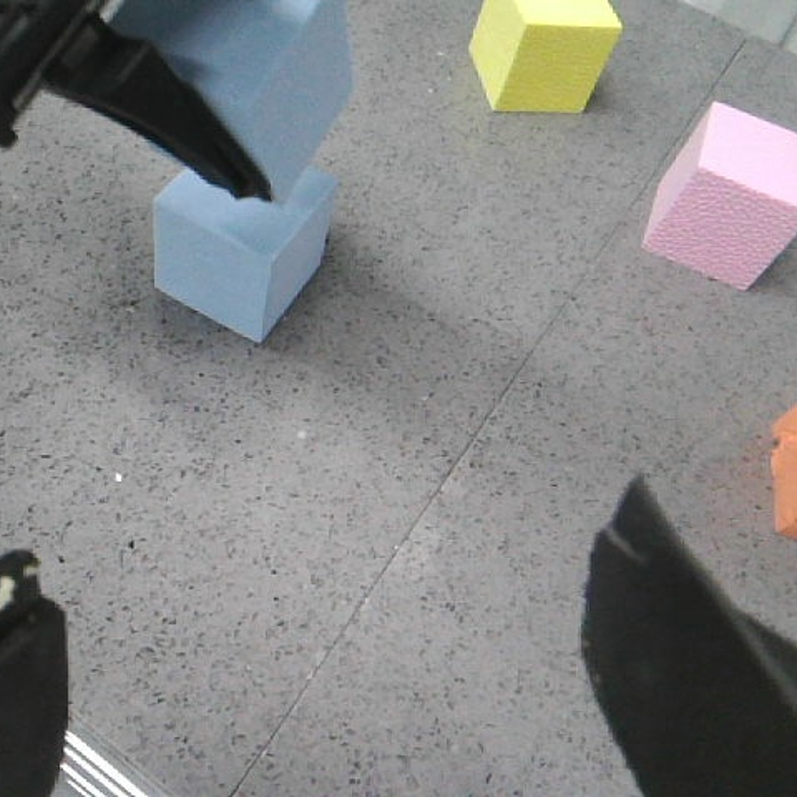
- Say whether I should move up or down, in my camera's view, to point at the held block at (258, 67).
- Up.
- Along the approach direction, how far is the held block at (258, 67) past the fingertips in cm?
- 18.3 centimeters.
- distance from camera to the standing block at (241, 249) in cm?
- 34.0 centimeters.
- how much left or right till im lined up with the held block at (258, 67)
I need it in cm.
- 1.8 centimeters left.
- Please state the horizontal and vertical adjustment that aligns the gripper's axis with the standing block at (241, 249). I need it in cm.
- 3.0 centimeters left / 0.2 centimeters up.
